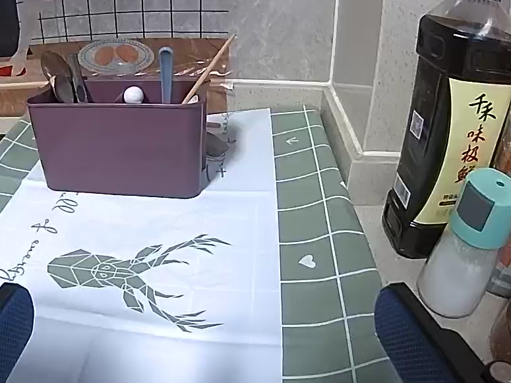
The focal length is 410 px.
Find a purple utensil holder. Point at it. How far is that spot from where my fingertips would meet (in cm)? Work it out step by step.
Where the fingertips would meet: pixel (207, 279), depth ≈ 12.9 cm
Purple utensil holder: pixel (105, 146), depth ≈ 40.9 cm
Forward = object depth − fingertip depth = 40.9 − 12.9 = 28.0 cm
Right of the fingertips ≈ -10.3 cm
Down from the fingertips ≈ -5.8 cm
Straight-line distance = √(forward² + right² + down²) = √(28.0² + (-10.3)² + (-5.8)²) = 30.4 cm
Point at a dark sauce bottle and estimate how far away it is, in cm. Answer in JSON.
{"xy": [471, 48], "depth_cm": 23.7}
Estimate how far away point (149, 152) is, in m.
0.41
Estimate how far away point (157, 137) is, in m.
0.40
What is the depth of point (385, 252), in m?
0.35
